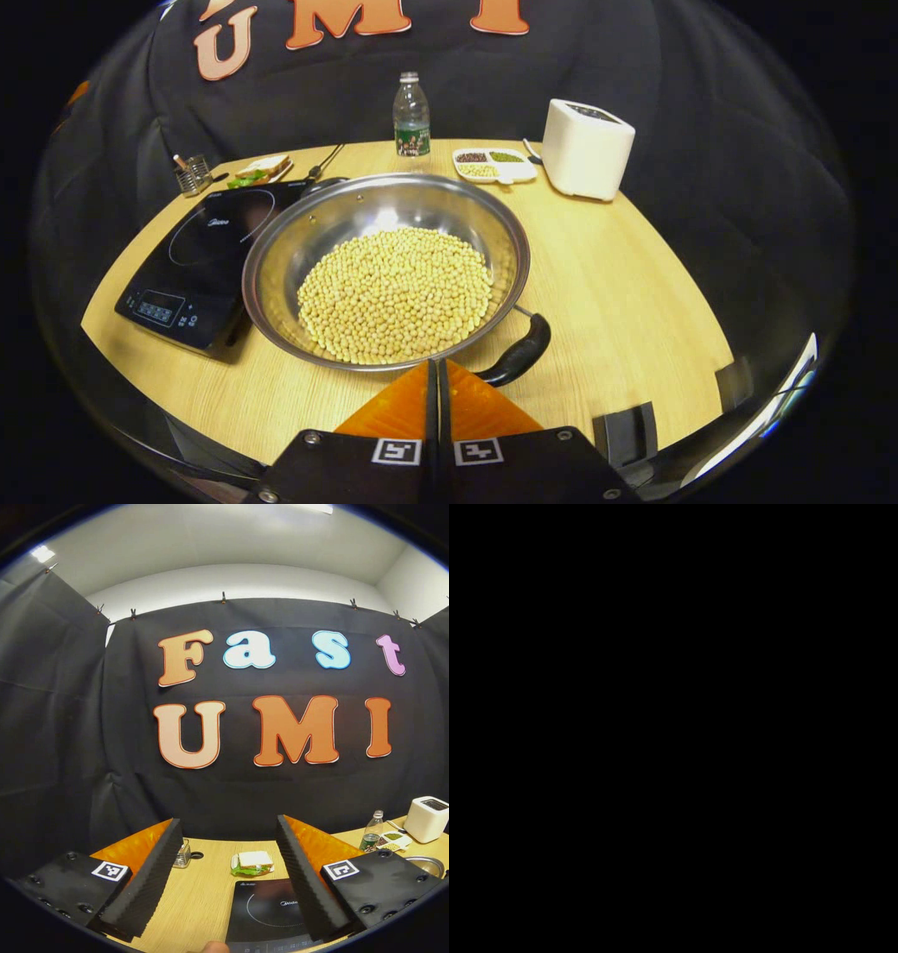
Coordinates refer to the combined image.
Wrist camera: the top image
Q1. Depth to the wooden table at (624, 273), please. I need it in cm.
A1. 30.0 cm

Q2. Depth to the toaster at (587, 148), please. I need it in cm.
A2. 36.9 cm

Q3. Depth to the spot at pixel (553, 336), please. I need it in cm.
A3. 23.8 cm

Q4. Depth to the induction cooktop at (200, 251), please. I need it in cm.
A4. 25.5 cm

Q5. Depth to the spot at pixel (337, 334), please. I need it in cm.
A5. 22.5 cm

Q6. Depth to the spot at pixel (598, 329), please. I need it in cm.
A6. 23.9 cm

